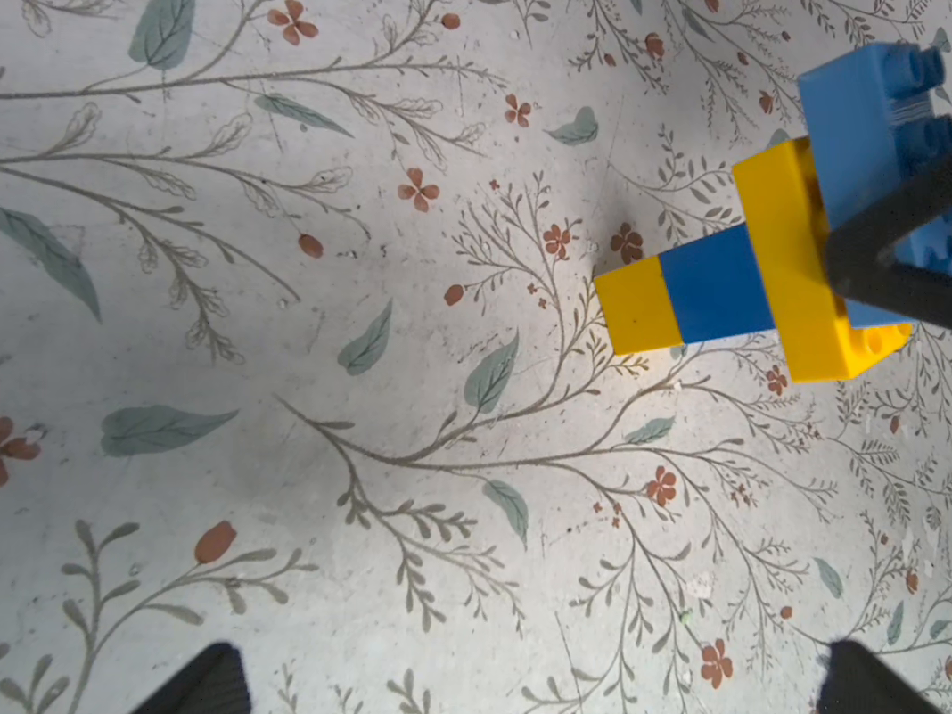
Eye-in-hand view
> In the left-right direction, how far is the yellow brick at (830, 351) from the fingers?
Measured left/right from the fingertips, the yellow brick at (830, 351) sits 79 mm to the right.
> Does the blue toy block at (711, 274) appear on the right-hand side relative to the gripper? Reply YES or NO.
YES
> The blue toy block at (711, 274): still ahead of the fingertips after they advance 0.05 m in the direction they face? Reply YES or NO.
YES
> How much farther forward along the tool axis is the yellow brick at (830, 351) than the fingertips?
The fingertips would come level with the yellow brick at (830, 351) after a forward move of 76 mm.
